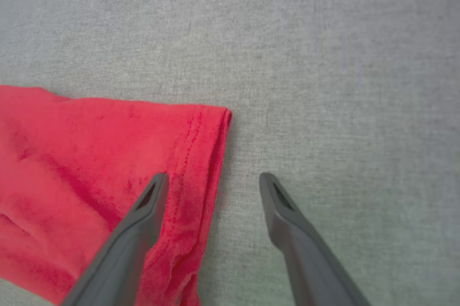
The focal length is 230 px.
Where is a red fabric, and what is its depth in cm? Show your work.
Location: (37, 162)
Edge pixels: (50, 301), (71, 99)
Apparent size = √((71 - 50)² + (301 - 99)²) = 203 px
Actual size ≈ 13.0 cm
Depth = focal length · actual size / apparent size = 230 · 13.0 / 203 = 14.7 cm
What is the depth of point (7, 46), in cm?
20.4
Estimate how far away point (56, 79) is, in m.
0.172
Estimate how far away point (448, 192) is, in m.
0.097
